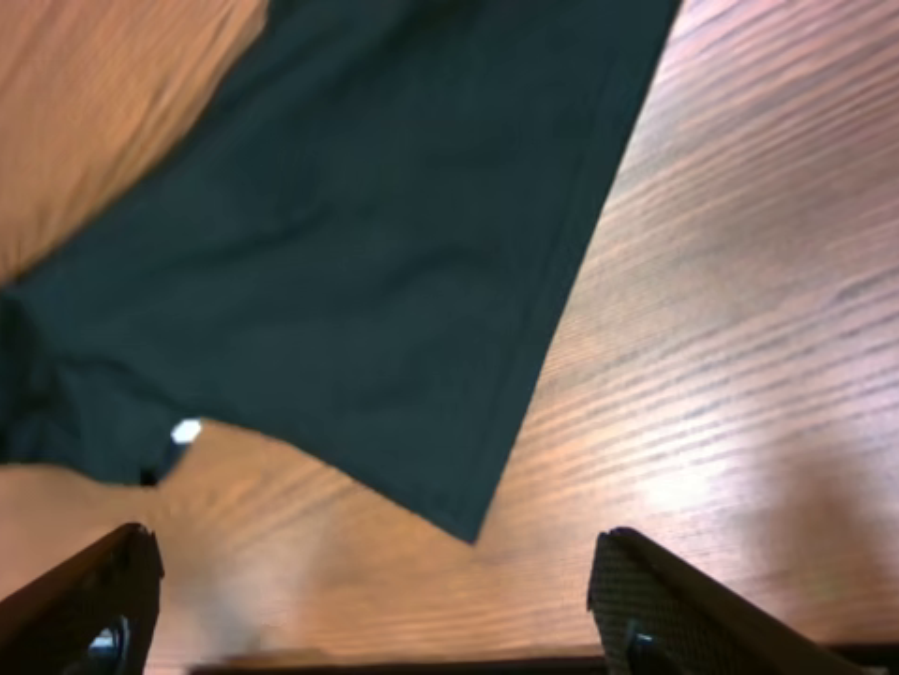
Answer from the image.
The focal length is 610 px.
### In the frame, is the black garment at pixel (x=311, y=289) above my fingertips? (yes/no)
Yes.

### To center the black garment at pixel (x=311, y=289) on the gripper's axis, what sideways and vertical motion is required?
4.5 centimeters to the left and 7.2 centimeters down.

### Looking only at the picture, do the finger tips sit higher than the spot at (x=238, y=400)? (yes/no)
No.

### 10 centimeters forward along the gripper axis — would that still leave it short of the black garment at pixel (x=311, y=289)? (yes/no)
Yes.

